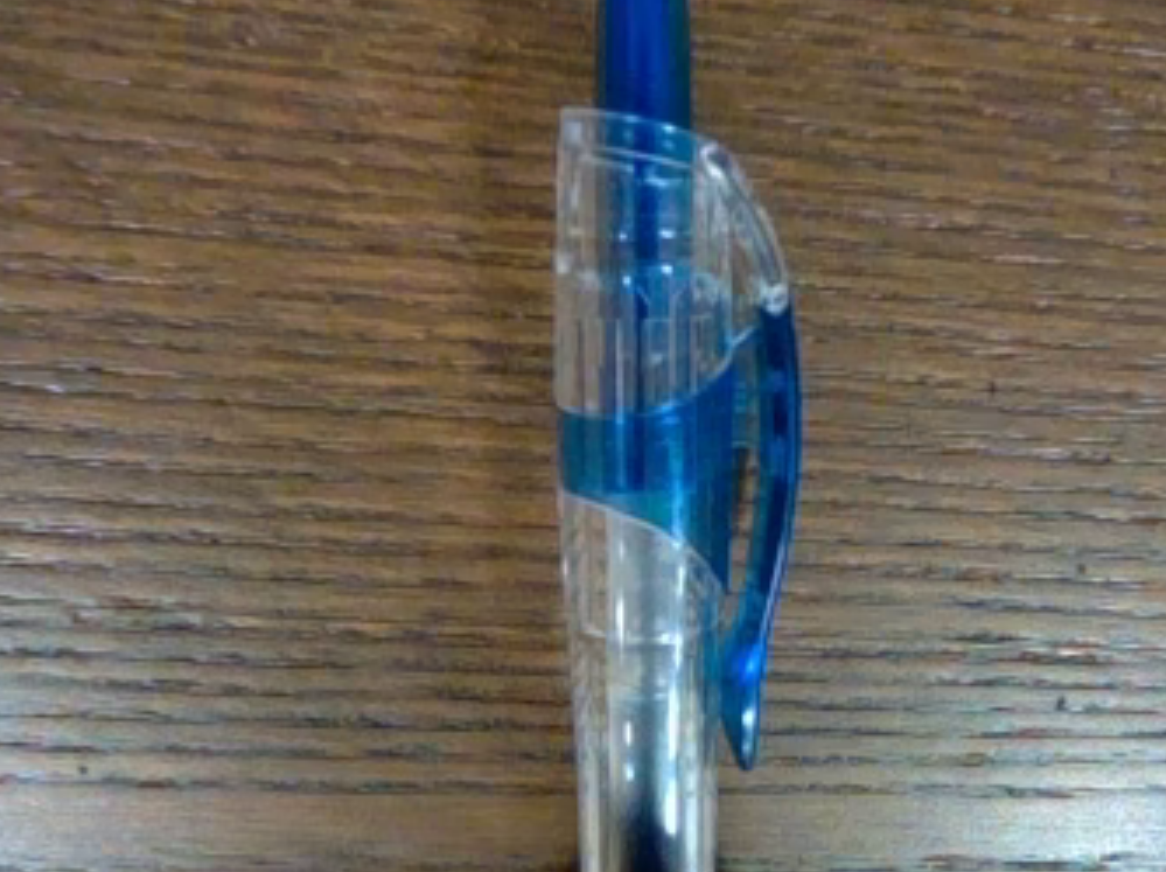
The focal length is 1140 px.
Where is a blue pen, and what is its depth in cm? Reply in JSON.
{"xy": [674, 309], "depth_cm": 7.5}
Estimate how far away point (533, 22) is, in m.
0.072
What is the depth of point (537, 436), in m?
0.081
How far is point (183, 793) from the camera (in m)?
0.087
